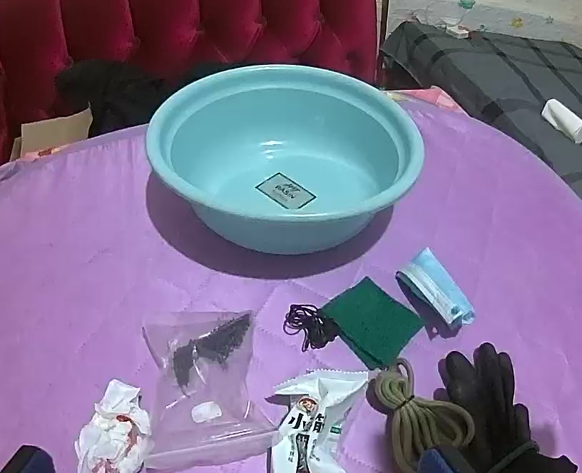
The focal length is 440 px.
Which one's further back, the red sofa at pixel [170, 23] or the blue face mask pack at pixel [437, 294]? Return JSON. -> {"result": "red sofa"}
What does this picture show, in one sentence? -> A light blue plastic basin and an assortment of small household items are laid out on a purple quilted cover.
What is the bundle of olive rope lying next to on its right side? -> It is lying next to the black gloves.
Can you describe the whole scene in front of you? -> A purple quilted surface holds a light blue basin, with a folded blue face mask, a green pad, black cord, a clear bag with dark contents, a white snack-style packet, a bundle of olive rope, black gloves and a crumpled white tissue in front of it. Behind it is a red tufted backrest, and a dark grey patterned cover lies over something at the upper right.
